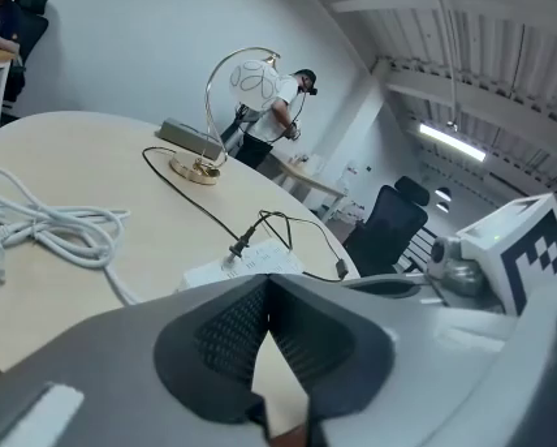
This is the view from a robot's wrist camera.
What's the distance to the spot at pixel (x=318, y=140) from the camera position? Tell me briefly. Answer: Somewhere near 2.67 metres.
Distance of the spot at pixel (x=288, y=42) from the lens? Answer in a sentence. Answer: I'd say 1.46 metres.
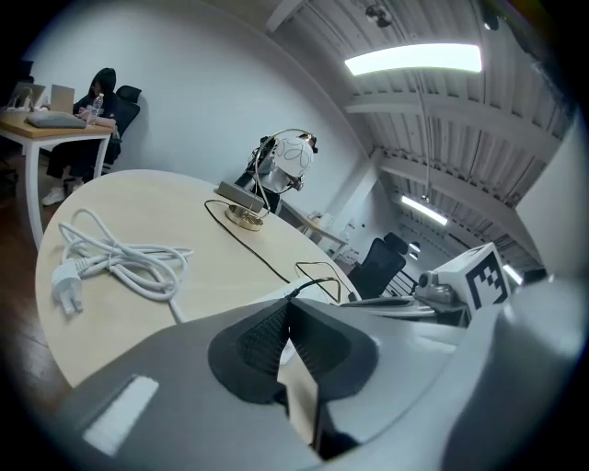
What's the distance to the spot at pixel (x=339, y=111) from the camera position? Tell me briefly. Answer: Somewhere near 1.73 metres.
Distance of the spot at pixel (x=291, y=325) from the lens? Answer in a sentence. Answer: I'd say 0.10 metres.
